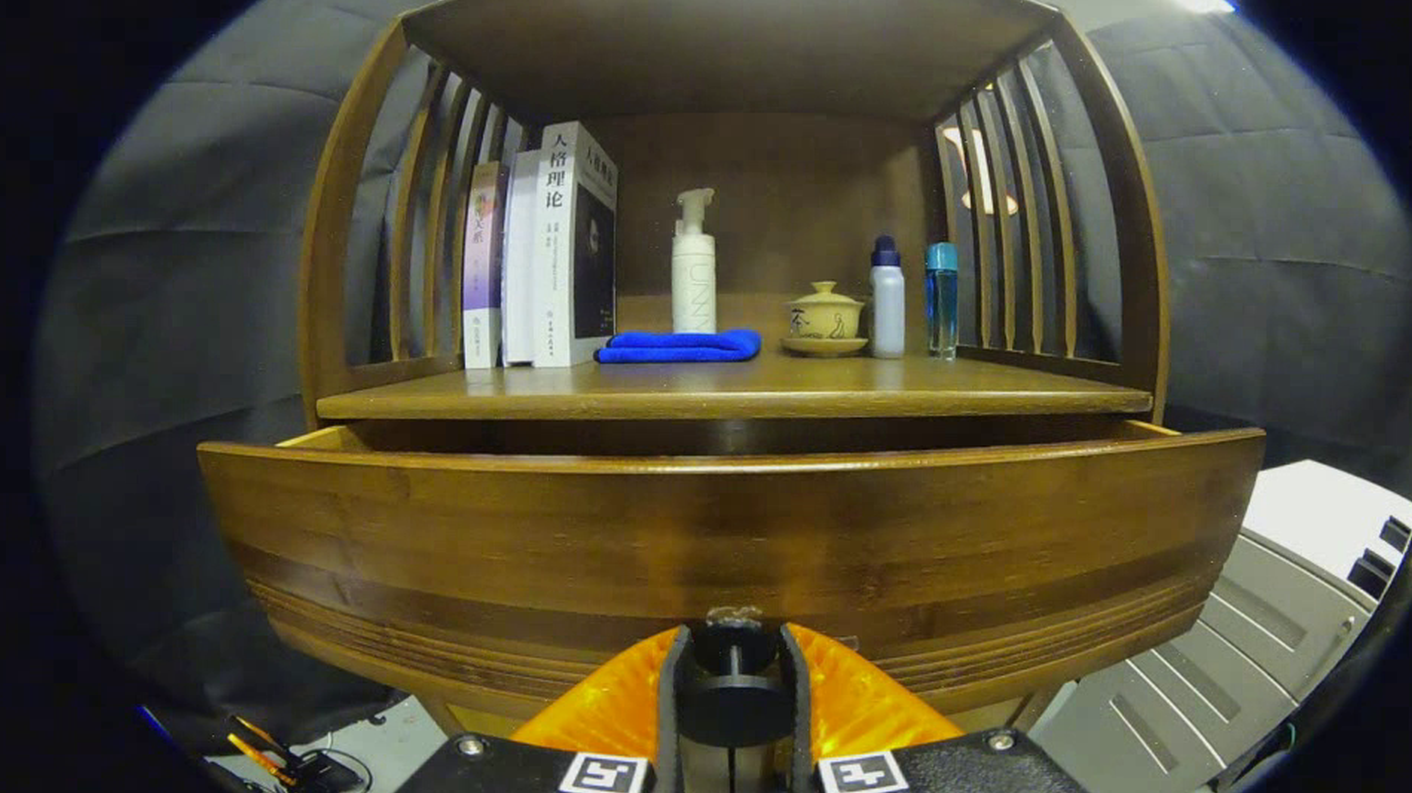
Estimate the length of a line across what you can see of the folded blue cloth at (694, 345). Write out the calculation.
Actual size ≈ 14.3 cm
Opposite edges: (602, 348), (759, 344)
Size in pixels = sqrt((759 - 602)^2 + (348 - 344)^2) = 157 px
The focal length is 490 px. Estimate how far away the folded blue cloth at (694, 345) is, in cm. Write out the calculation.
Depth = focal length * actual size / size in pixels = 490 * 14.3 / 157 = 44.6 cm
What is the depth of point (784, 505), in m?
0.136
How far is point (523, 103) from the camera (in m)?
0.395
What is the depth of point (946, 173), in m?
0.468
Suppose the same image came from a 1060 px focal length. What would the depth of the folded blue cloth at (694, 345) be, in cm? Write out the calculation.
Depth = focal length * actual size / size in pixels = 1060 * 14.3 / 157 = 96.5 cm
